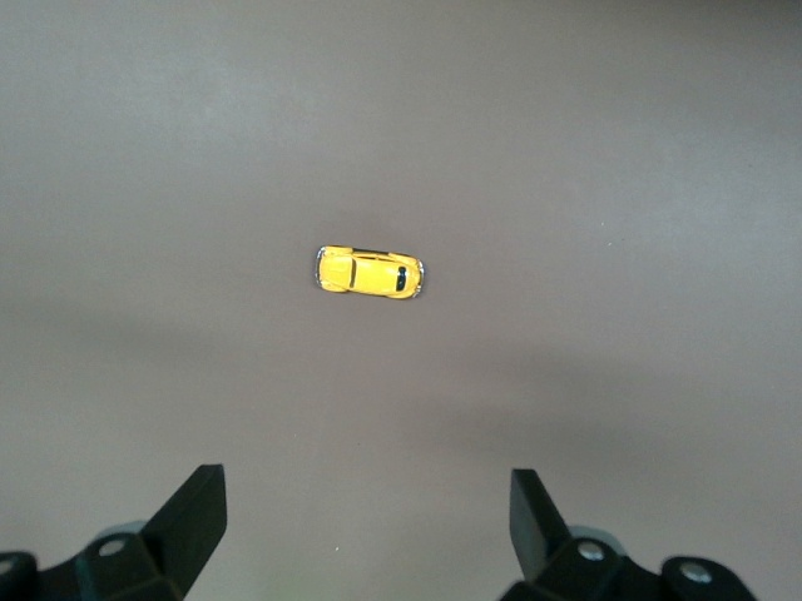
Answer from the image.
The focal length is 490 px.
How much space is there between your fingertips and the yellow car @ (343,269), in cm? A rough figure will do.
About 35 cm.
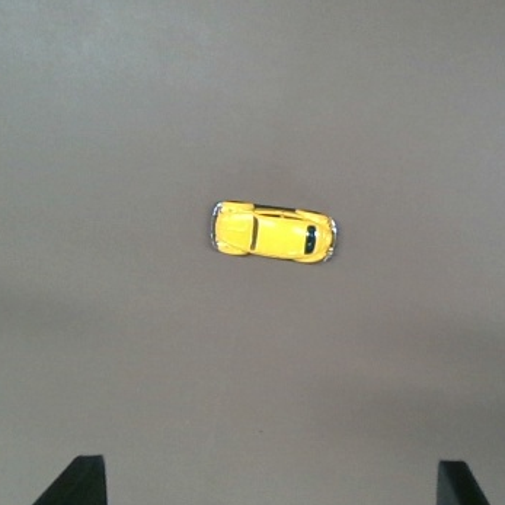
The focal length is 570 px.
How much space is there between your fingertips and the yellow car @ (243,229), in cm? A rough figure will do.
About 35 cm.
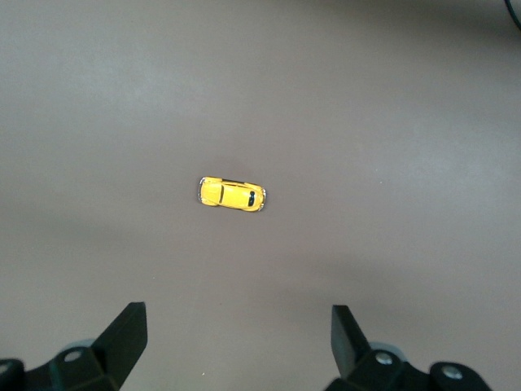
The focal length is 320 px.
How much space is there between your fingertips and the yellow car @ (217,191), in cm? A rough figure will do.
About 36 cm.
